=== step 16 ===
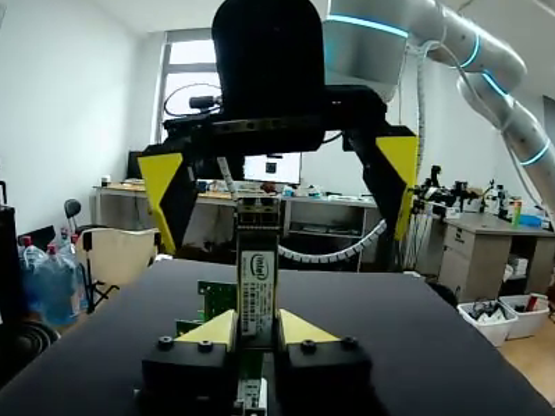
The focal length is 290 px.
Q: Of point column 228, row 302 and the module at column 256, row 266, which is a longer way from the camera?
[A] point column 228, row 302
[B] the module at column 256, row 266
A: [A]
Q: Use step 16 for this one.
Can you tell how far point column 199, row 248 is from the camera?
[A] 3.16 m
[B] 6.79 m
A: [A]
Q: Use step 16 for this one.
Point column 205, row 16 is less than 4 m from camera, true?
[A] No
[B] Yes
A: [B]
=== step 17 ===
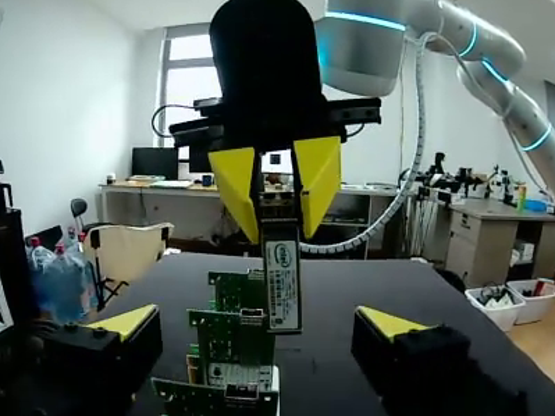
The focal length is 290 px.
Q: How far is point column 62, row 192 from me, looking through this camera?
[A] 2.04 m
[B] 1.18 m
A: [A]
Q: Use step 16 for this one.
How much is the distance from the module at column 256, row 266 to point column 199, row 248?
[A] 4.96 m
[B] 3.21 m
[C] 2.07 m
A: [B]
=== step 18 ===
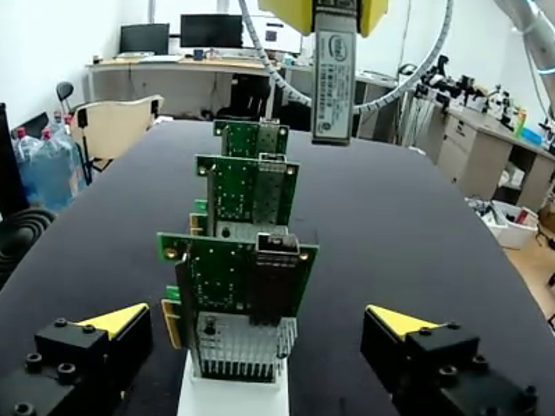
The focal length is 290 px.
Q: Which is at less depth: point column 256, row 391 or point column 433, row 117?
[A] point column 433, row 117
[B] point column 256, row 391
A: [B]
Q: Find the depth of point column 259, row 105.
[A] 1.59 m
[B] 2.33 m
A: [B]
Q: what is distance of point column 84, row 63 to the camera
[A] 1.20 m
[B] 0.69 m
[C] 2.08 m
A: [C]
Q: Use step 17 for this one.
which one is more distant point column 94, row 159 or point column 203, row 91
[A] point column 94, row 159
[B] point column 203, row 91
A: [B]
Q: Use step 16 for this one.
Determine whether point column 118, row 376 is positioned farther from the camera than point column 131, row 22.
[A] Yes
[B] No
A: [B]
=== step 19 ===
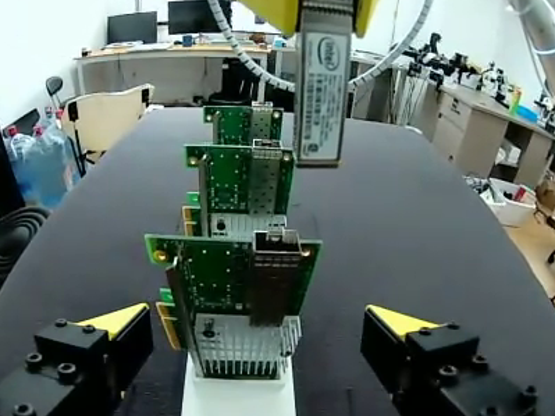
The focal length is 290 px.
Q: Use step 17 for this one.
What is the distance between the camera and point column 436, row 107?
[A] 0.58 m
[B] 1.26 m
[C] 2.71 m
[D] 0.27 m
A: [C]
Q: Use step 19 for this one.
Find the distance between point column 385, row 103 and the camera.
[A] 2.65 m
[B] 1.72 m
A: [A]
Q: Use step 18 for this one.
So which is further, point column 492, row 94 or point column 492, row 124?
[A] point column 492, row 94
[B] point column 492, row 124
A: [A]
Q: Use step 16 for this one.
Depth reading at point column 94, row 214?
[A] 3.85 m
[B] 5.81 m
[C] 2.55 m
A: [C]
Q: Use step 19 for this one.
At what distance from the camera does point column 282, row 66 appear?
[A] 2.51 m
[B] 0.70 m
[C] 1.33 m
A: [A]
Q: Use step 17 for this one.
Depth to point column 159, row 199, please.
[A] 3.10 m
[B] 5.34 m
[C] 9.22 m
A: [A]
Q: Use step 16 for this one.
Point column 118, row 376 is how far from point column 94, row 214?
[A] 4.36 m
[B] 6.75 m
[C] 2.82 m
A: [C]
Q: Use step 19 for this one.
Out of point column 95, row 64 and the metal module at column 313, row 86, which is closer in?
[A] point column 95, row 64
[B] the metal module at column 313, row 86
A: [B]
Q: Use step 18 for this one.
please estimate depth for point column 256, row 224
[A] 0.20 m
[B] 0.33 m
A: [A]
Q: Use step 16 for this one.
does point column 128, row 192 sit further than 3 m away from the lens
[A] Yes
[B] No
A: [B]
